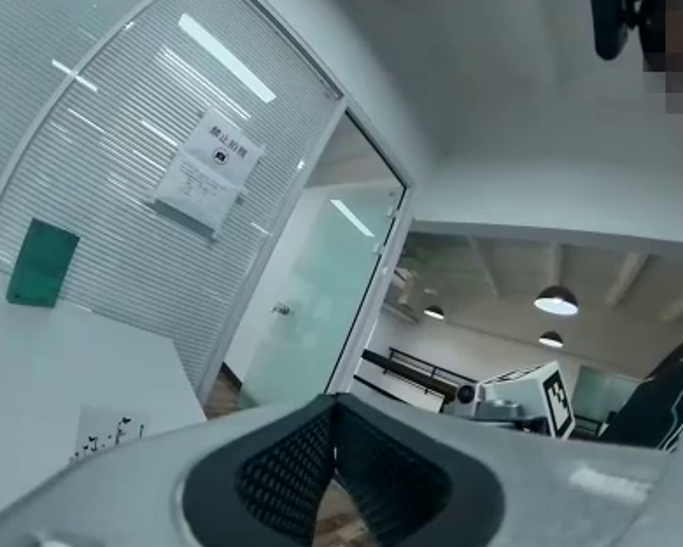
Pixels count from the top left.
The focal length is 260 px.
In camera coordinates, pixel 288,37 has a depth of 1.17 m.
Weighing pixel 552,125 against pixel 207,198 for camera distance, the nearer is pixel 207,198.
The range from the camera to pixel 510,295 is 5.62 m.
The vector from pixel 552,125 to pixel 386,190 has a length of 1.64 m.
